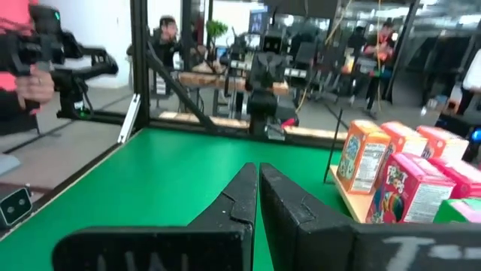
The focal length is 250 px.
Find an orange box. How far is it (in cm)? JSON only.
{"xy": [366, 144], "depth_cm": 41.0}
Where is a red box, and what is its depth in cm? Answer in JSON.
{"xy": [415, 188], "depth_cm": 28.2}
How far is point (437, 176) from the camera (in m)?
0.286
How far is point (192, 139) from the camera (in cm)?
75.4
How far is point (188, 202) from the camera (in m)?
0.462
